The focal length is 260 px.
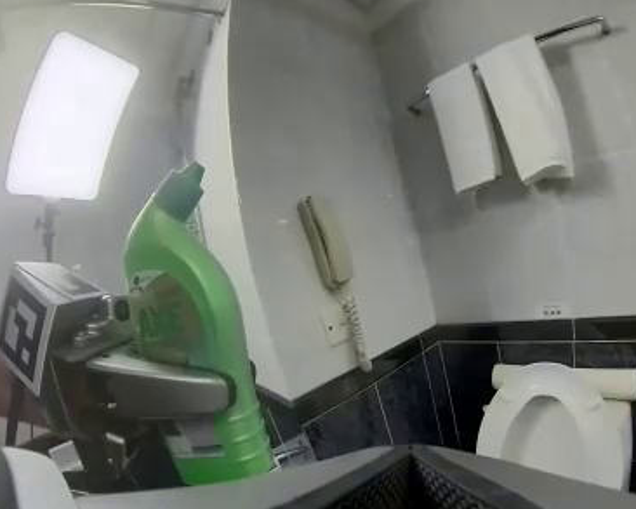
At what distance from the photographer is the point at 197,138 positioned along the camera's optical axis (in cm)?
91.6

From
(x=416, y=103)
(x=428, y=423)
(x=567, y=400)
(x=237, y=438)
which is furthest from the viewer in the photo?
(x=416, y=103)

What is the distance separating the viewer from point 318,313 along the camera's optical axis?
619 mm

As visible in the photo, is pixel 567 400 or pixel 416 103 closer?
pixel 567 400

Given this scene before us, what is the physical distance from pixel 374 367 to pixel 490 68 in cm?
86.6

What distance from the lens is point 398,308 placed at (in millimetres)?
754

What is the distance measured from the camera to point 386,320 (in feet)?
2.358

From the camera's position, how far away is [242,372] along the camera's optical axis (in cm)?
17.1

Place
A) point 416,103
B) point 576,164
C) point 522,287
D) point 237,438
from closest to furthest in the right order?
point 237,438 < point 576,164 < point 522,287 < point 416,103

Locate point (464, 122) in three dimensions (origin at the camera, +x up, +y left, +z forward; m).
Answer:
(0.374, -0.360, 0.613)

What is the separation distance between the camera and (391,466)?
7.6cm

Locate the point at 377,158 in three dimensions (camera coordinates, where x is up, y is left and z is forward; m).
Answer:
(0.317, -0.180, 0.849)

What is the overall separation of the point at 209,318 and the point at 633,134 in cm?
83.8

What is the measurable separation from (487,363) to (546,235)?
45.2cm

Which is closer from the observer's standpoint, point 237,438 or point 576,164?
point 237,438

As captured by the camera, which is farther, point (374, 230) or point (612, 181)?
point (374, 230)

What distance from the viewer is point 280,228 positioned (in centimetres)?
62.5

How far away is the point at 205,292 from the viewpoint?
174mm

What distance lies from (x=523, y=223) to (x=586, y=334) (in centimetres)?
35.2

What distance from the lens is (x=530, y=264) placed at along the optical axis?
21.68 inches

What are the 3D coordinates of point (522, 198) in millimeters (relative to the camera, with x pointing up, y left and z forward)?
(177, -522, 565)

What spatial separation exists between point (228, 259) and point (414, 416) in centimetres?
71.1

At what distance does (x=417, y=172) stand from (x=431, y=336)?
57.1 cm
